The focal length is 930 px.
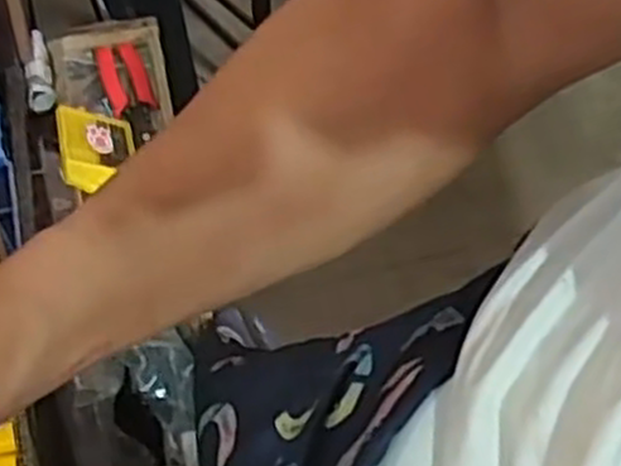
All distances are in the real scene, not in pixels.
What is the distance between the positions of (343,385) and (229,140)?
0.674 feet

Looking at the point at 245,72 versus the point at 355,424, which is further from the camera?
the point at 355,424

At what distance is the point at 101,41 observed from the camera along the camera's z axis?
102.9 centimetres

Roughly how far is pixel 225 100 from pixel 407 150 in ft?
0.225

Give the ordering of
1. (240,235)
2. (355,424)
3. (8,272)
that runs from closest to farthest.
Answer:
(8,272)
(240,235)
(355,424)

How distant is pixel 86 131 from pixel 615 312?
749 millimetres

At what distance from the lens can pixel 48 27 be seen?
1.898m

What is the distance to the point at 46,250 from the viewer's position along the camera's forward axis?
0.970 ft

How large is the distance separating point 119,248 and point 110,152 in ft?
2.258

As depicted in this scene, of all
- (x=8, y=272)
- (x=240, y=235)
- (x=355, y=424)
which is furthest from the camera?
(x=355, y=424)

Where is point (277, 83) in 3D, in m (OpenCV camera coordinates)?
(-0.012, -0.054, 0.340)

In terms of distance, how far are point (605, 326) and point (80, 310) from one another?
0.160 metres

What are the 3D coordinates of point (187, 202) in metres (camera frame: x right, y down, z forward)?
(-0.042, -0.010, 0.310)

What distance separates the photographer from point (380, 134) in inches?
13.28

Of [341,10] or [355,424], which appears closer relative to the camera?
[341,10]

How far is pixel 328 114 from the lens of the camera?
13.21 inches

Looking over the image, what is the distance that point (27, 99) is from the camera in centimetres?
100.3

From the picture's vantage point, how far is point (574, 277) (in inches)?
12.44

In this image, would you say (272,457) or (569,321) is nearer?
(569,321)

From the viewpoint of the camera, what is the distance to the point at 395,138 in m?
0.340

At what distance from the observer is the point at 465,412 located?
30.9 centimetres

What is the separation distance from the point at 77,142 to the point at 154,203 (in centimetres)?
65.8

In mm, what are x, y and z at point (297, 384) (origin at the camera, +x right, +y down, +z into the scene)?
(-8, 85, 526)
